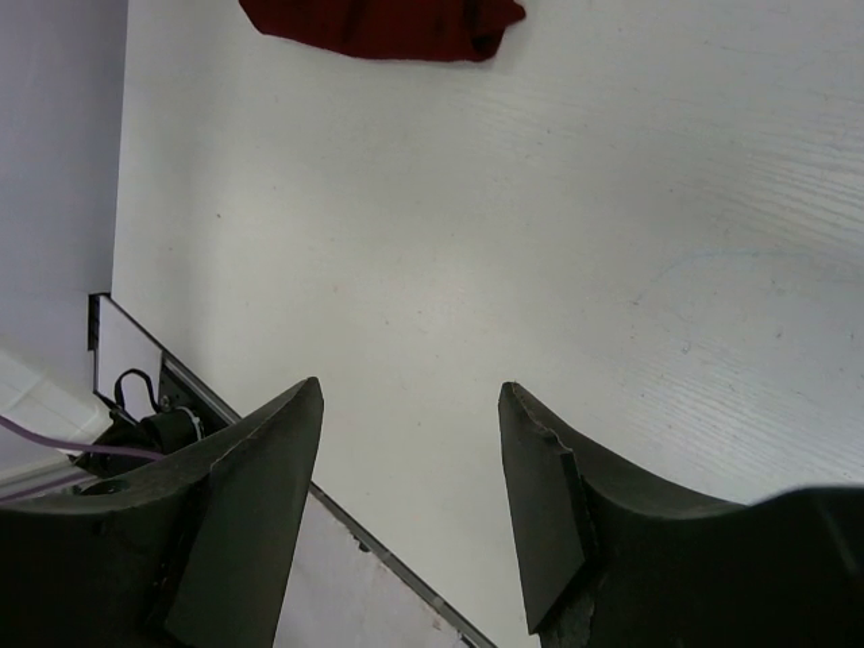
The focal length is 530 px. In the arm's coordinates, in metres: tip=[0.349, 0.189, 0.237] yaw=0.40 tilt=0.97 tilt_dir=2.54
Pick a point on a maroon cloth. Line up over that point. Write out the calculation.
Maroon cloth: at (427, 30)
Spot straight below the gripper: (642, 328)
Offset right in the picture ~ -0.158 m
Offset up in the picture ~ 0.208 m
Picture right, in the arm's axes = (cos(yaw), sin(yaw)) = (cos(0.40), sin(0.40)) = (0.921, 0.389)
Picture up, in the arm's axes = (-sin(yaw), cos(yaw)) = (-0.389, 0.921)
Move = offset right * picture right + offset up * picture up = -0.158 * (0.921, 0.389) + 0.208 * (-0.389, 0.921) = (-0.226, 0.130) m
New position = tip + move = (0.349, 0.189) + (-0.226, 0.130) = (0.123, 0.319) m
Length of the move = sqrt((-0.226)**2 + 0.130**2) = 0.261 m
Lined up before moving (within 0.02 m)? 0.261 >= 0.02, so no
